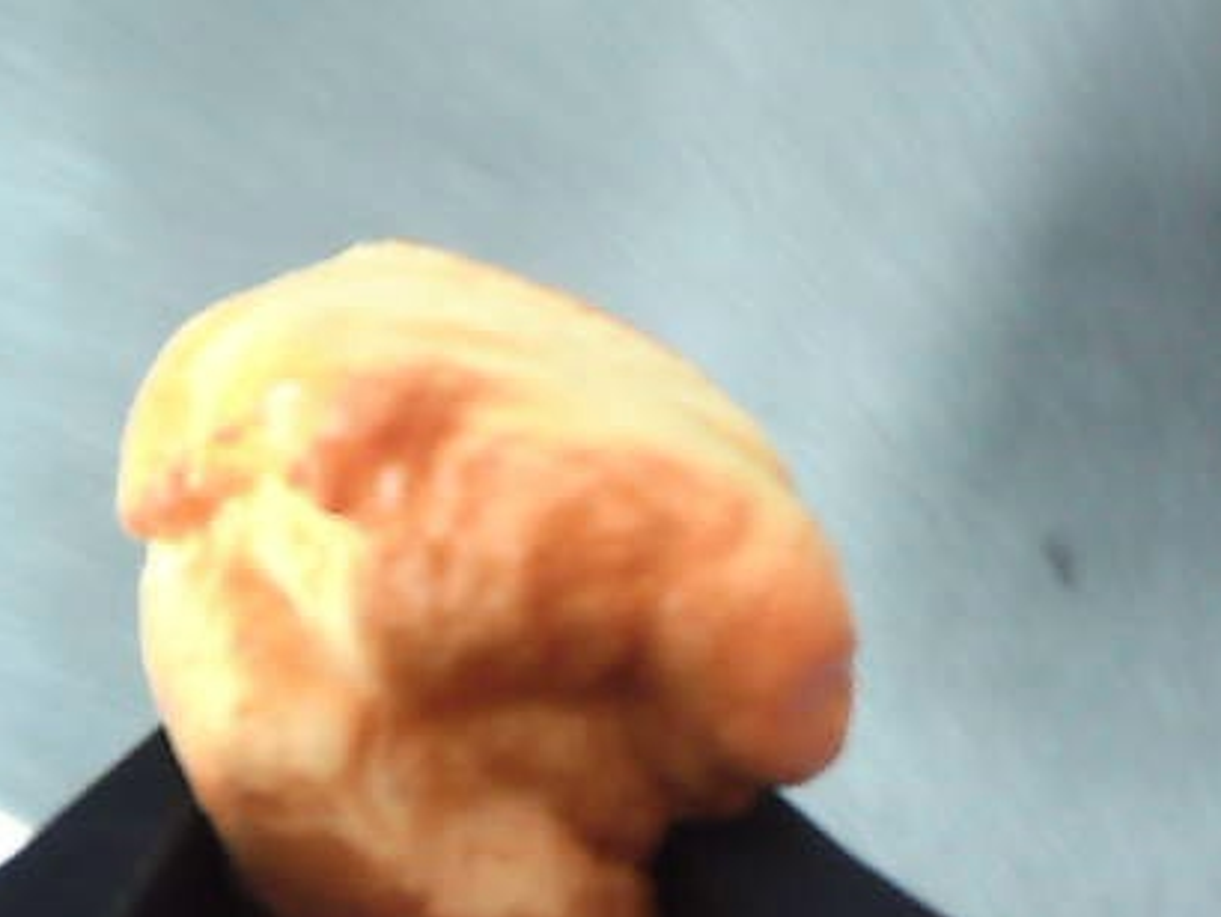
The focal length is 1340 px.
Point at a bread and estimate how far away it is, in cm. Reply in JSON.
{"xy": [492, 599], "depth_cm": 7.8}
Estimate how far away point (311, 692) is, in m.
0.08
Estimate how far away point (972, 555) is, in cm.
23.7
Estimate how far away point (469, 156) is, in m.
0.29
